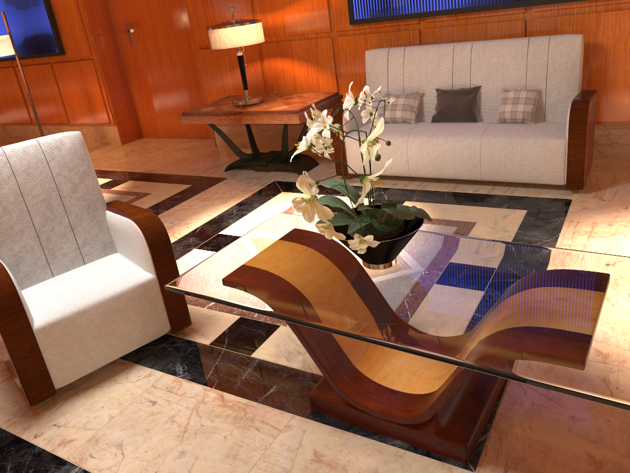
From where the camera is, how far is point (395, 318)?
63.4 inches

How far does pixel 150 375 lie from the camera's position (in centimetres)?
233

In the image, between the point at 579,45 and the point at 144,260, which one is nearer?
the point at 144,260

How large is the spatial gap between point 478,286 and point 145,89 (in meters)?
5.82

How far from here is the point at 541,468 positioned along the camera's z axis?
1.64m

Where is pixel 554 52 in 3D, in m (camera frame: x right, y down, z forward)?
(1.61, -1.09, 3.66)

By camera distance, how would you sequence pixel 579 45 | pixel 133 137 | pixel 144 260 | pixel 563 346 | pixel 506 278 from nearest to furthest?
pixel 563 346 < pixel 506 278 < pixel 144 260 < pixel 579 45 < pixel 133 137

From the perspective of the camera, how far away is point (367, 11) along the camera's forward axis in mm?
4437

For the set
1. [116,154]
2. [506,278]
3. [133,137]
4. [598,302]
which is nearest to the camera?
[598,302]

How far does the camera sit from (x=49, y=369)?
2.19 m

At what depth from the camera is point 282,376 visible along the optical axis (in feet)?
7.24

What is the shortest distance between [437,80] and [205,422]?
3.05 m

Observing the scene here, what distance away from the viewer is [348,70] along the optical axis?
4.78 meters

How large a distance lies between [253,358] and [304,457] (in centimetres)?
61

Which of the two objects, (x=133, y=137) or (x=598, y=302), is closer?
(x=598, y=302)

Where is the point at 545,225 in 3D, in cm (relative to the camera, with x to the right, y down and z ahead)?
(133, 6, 316)

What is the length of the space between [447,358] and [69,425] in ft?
5.00

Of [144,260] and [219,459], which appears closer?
[219,459]

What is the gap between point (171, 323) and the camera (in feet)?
8.24

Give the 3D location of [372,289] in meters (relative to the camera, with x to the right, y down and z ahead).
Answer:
(0.19, 0.24, 1.79)

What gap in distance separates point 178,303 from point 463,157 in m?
2.24

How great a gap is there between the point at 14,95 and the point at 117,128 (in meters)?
1.90

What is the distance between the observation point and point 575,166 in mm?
3430
